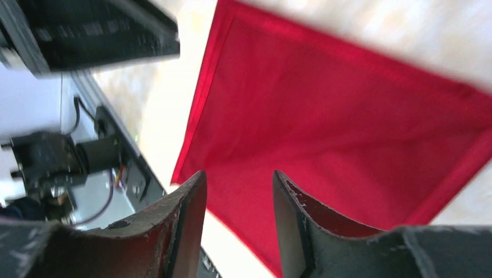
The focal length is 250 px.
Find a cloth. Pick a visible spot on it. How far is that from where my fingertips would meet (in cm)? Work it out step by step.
Where the fingertips would meet: pixel (239, 175), depth: about 14.9 cm
Cloth: pixel (315, 109), depth: about 20.1 cm
Forward = object depth - fingertip depth = 20.1 - 14.9 = 5.2 cm
Right of the fingertips: about 5.9 cm
Down from the fingertips: about -4.5 cm
Total distance = sqrt(forward^2 + right^2 + down^2) = sqrt(5.2^2 + 5.9^2 + (-4.5)^2) = 9.1 cm
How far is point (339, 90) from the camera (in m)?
0.185
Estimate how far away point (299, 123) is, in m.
0.213
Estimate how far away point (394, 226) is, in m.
0.181
